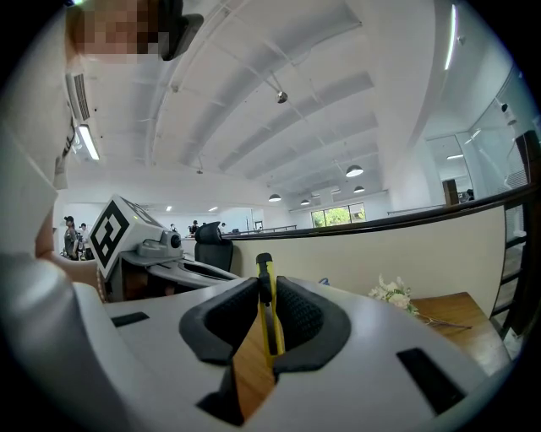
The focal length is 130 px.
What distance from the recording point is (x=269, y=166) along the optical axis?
192.67 inches

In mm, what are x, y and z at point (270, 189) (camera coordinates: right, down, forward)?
(14, -1189, 6092)

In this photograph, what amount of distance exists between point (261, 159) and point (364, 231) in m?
4.539

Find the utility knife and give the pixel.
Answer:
(269,314)

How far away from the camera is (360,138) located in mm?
3284

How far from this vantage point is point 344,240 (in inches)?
18.50

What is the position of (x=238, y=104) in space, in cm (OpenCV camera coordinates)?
(-62.0, -220.7, 206.0)

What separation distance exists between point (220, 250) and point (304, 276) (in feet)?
2.045

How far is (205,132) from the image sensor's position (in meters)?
2.762

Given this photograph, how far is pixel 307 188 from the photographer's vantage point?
6.093 m

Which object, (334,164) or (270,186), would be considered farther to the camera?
(270,186)

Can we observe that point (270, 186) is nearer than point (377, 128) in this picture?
No

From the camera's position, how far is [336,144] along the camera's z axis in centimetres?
365.6

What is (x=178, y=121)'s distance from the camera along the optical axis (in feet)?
6.806

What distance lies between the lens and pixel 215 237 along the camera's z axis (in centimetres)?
89.9

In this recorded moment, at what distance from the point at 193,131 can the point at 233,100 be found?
1.275m

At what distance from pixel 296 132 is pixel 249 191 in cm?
308.6

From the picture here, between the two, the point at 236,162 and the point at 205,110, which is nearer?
the point at 205,110
